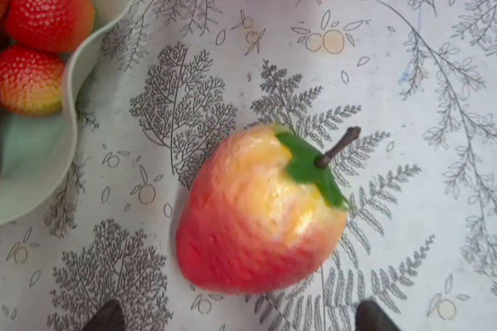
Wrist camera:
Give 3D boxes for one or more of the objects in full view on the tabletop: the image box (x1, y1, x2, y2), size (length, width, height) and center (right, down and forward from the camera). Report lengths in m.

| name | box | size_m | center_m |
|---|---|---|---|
| red yellow strawberry | [175, 125, 358, 294] | [0.063, 0.058, 0.052] | [0.005, 0.015, 0.148] |

